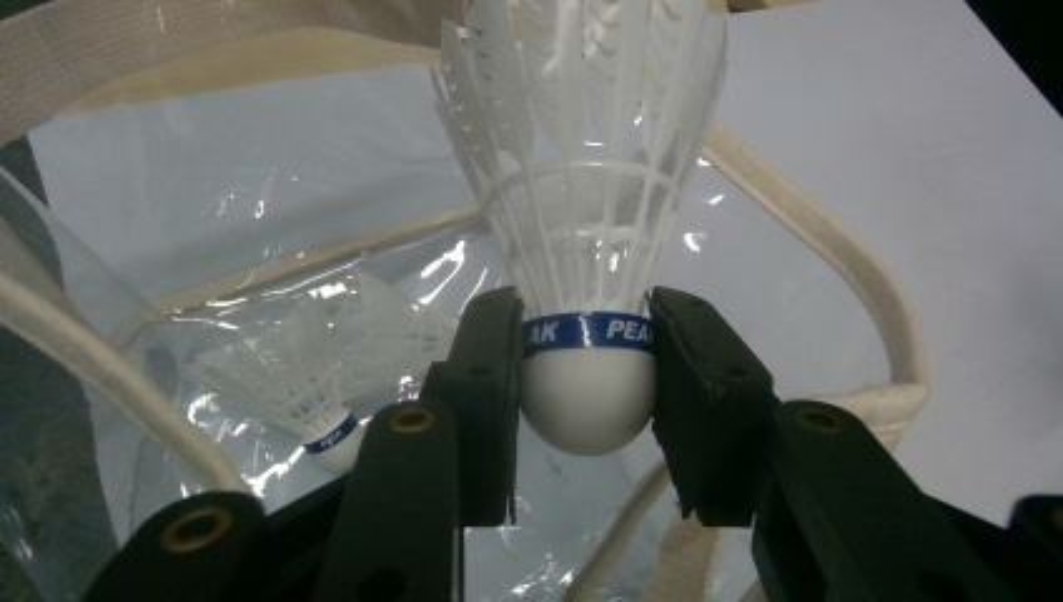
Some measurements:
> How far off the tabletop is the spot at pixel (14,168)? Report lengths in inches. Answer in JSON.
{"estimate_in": 0.0}
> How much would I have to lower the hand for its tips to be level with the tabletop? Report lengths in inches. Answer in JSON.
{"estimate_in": 7.5}
